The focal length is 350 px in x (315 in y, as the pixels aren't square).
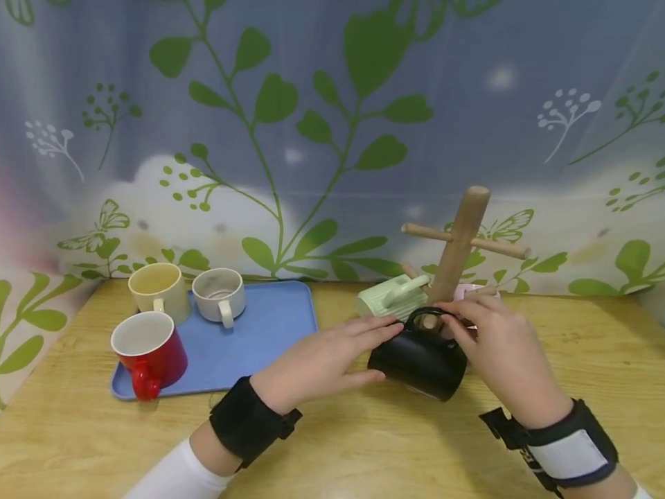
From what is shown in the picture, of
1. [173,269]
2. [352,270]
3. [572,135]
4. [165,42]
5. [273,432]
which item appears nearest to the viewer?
[273,432]

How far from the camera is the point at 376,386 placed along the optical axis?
49.2 cm

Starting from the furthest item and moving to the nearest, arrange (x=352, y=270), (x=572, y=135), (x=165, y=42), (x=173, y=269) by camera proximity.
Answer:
(x=352, y=270) > (x=173, y=269) > (x=572, y=135) > (x=165, y=42)

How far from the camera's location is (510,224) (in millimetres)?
505

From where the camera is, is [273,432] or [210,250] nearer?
[273,432]

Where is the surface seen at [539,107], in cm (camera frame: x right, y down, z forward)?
(22.3, -17.1, 39.7)

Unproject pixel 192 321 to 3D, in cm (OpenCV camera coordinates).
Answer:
(-23.8, 13.6, 57.5)

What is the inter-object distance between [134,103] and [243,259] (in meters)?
0.303

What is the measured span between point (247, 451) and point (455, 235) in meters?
0.318

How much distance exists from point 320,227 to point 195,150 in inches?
8.27

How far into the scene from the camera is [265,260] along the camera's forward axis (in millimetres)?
587

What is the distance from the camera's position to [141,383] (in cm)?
41.1

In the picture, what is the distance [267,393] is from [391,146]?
333 mm

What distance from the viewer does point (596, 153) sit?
0.435m

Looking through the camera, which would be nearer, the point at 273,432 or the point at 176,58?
the point at 273,432

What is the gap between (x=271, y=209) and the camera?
1.659 ft

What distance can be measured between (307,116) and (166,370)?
416mm

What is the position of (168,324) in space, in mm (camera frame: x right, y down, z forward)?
(-221, 111, 453)

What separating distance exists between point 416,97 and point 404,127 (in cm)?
3.6

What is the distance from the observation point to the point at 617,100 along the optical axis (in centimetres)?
38.9

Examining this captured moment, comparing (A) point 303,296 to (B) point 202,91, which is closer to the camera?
(B) point 202,91

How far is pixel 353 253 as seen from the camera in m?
0.565

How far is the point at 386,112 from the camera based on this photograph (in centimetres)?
39.8
